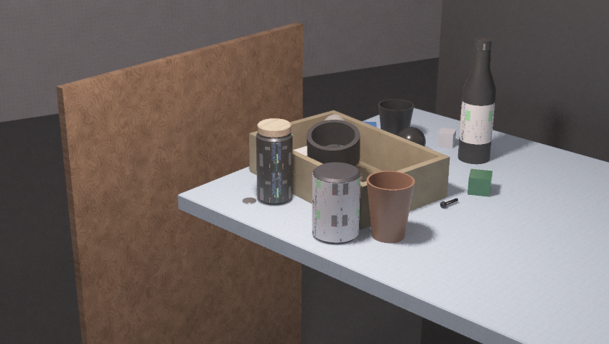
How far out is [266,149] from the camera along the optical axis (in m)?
1.56

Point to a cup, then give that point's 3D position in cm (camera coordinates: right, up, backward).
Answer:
(395, 115), at (17.3, 10.9, -182.0)

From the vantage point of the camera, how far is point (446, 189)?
1.63m

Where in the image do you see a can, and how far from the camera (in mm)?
(335, 203), 1444 mm

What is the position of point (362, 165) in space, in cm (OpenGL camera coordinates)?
(10.6, 1.1, -175.7)

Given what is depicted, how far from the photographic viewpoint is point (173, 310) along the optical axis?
2166 millimetres

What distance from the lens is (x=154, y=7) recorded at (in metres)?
4.82

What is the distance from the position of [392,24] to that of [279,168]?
4.07 metres

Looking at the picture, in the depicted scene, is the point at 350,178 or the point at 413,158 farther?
the point at 413,158

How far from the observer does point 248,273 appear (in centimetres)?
232.8

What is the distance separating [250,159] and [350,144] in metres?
0.21

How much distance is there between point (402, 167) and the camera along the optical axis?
1691 millimetres

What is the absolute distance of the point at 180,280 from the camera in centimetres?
215.6

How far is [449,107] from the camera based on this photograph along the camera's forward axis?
2177mm

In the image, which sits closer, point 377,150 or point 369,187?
point 369,187

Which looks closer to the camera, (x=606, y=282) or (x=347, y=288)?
(x=606, y=282)

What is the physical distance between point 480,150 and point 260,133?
0.45m

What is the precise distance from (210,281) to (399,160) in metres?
0.72

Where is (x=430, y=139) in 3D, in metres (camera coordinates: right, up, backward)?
(0.250, 0.065, -1.892)
